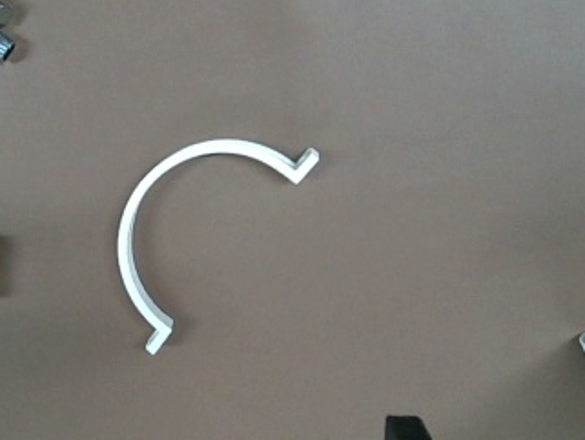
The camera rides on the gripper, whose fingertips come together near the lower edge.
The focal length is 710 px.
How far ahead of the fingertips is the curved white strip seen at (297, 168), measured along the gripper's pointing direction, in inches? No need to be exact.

About 14 in

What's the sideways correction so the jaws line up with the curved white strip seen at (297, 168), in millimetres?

64 mm right

